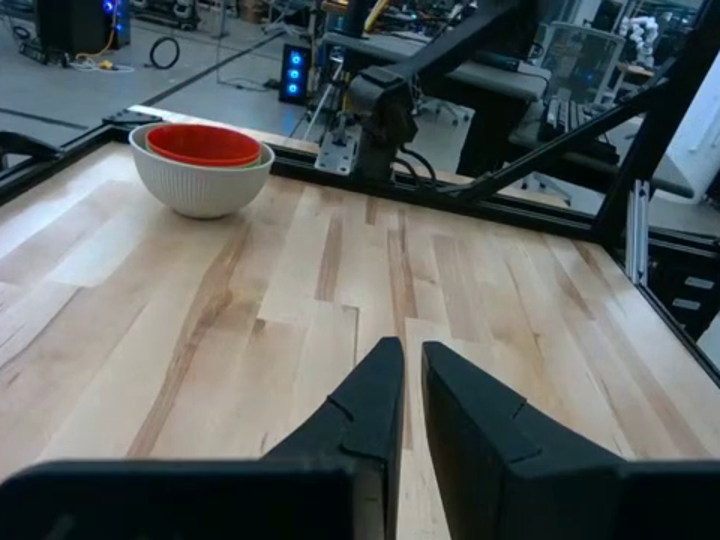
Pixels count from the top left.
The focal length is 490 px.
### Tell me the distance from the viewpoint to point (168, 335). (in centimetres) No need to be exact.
37 centimetres

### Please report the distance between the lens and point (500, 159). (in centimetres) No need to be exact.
101 centimetres

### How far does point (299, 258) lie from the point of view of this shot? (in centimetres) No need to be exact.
51 centimetres

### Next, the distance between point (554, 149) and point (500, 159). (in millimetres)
351 millimetres

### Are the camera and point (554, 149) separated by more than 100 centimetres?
no

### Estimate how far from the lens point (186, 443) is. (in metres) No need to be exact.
0.30 metres

